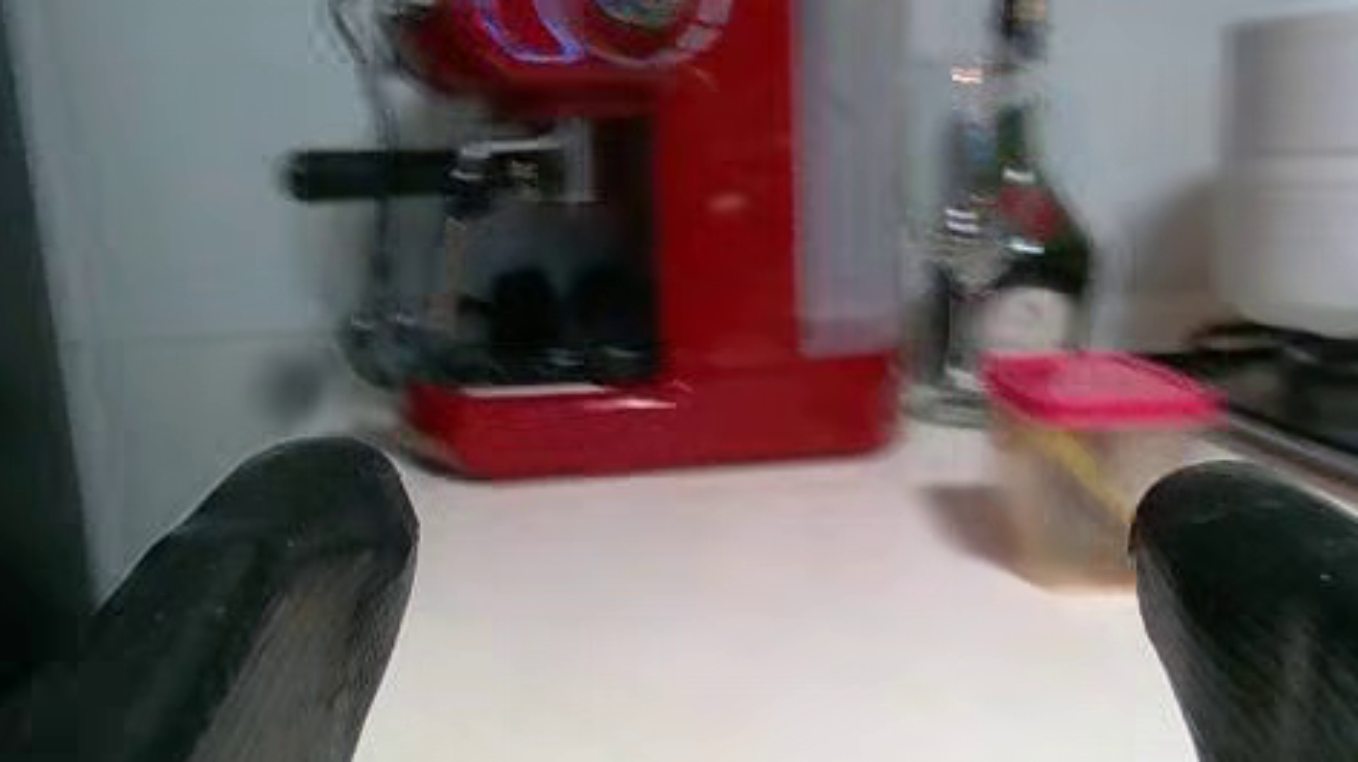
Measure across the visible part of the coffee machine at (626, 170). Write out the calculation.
Actual span ≈ 31.5 cm
Edge pixels: (289, 163), (896, 176)
Apparent span = √((896 − 289)² + (176 − 163)²) = 607 px
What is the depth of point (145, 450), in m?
0.762
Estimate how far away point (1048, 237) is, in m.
0.674
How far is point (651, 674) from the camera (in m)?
0.334
